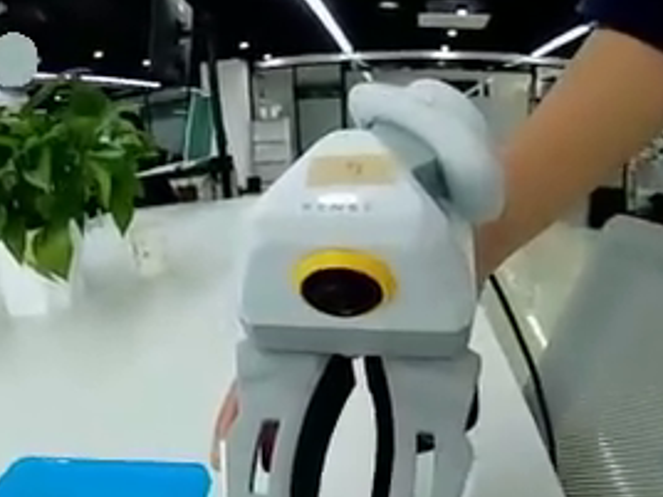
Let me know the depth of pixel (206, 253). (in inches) 38.9 inches
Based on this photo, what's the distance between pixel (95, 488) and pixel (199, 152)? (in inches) 70.1 inches
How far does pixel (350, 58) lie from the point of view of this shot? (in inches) 219.8 inches
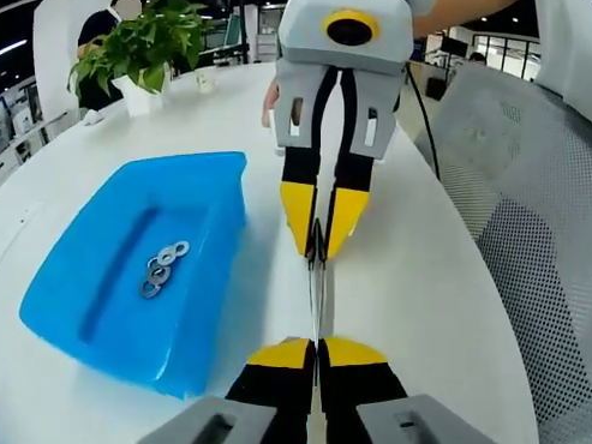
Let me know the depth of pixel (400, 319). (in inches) 5.3 inches
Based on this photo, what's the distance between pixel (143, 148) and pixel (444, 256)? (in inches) 17.4 inches
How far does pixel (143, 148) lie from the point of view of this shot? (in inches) 14.0 inches
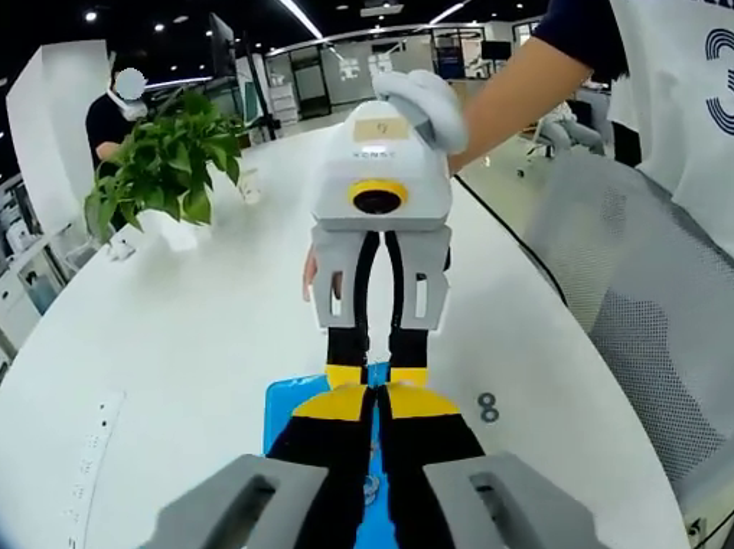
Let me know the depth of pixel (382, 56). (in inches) 189.4 inches
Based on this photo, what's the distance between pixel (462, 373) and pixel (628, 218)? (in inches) 10.5 inches
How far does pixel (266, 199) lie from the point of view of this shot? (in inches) 30.1 inches
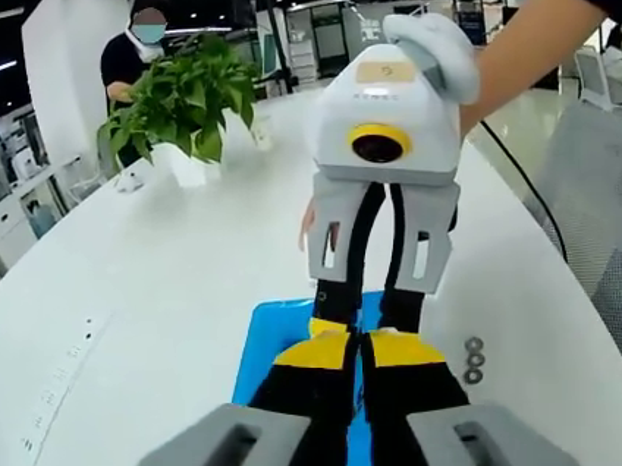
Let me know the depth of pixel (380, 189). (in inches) 7.1 inches
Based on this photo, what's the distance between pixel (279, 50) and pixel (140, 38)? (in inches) 34.1 inches
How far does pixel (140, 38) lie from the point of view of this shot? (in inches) 42.6 inches
